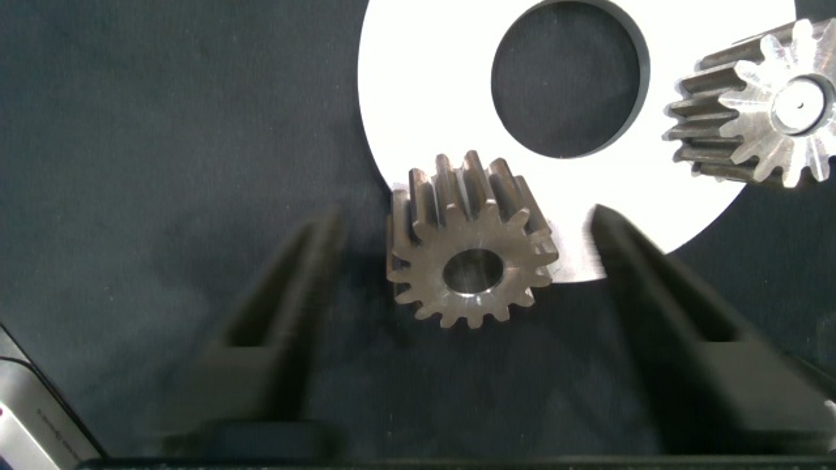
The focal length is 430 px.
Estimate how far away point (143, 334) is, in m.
0.173
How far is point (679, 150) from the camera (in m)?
0.138
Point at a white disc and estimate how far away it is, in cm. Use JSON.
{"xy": [431, 39], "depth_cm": 13.5}
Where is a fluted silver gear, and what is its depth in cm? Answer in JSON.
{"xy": [472, 246], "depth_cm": 10.5}
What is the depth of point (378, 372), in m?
0.171
